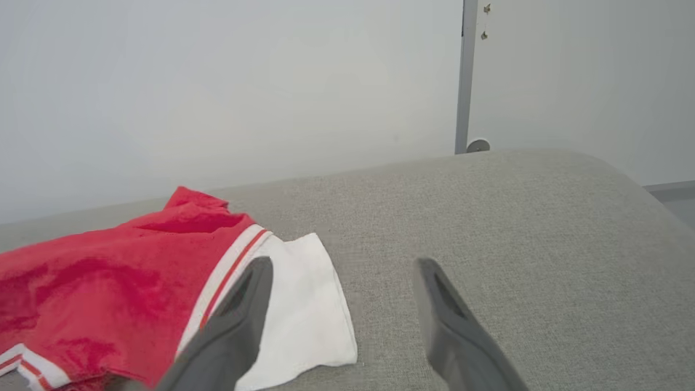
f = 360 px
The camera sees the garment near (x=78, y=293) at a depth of 237 millimetres.
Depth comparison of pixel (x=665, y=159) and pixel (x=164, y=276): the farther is pixel (x=665, y=159).
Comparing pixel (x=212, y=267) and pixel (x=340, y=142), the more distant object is pixel (x=340, y=142).
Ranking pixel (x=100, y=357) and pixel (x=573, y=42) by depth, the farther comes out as pixel (x=573, y=42).
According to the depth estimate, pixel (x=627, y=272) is 270 millimetres from the camera.
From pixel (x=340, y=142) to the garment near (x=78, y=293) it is 449 millimetres.
